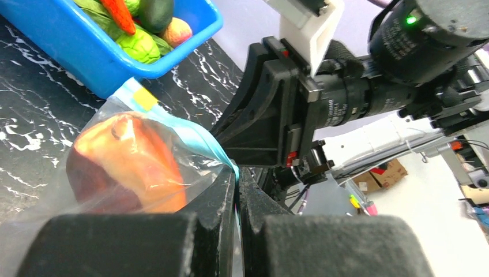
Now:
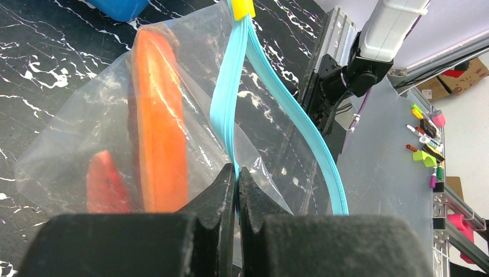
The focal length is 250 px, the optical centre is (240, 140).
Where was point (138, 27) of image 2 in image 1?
[118, 106]
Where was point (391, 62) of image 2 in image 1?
[331, 160]
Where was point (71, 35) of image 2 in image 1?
[55, 105]
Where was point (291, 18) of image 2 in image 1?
hidden
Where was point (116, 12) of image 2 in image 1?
[102, 91]
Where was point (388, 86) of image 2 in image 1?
[329, 177]
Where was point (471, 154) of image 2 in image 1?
hidden
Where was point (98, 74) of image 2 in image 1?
[72, 141]
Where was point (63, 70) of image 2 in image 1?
[38, 135]
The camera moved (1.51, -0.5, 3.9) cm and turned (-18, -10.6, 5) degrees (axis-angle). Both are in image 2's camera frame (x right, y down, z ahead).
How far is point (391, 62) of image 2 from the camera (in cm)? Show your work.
Same point in image 1: (331, 160)
Lens distortion: small
With the camera's turn undone = (331, 160) rotated by (18, 10.6, -5) degrees = (390, 67)
Disparity in y = 67 - 62 = 5 px, too small to triangulate
Estimated depth ≈ 40.9 cm
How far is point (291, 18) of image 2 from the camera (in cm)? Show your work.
Same point in image 1: hidden, so can't triangulate
Estimated depth ≈ 55.9 cm
